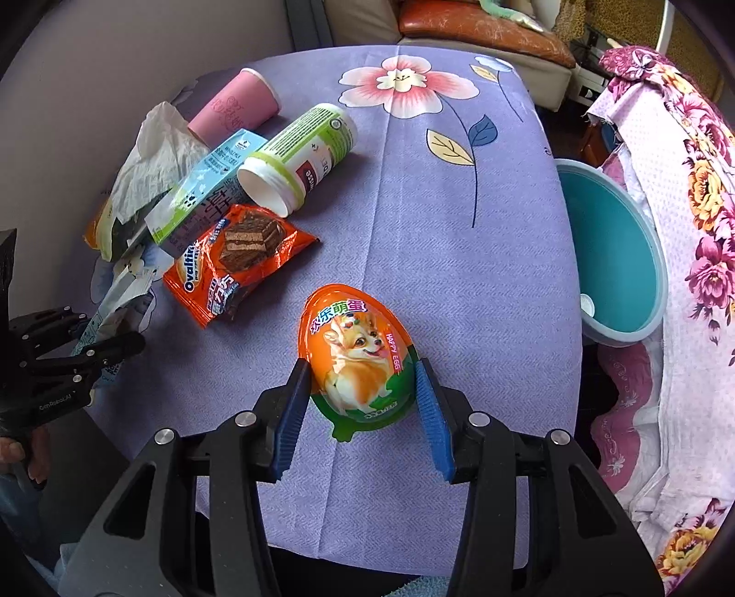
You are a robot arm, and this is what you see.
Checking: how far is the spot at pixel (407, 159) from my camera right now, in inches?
8.4 inches from the camera.
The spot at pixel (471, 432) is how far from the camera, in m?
The depth is 0.072 meters.
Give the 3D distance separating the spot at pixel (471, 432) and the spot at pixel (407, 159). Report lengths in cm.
Around 20.8 centimeters.
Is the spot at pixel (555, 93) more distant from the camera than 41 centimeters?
Yep
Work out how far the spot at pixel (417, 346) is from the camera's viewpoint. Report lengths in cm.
About 16.1 centimeters from the camera.
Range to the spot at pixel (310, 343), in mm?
Looks like 118 millimeters.
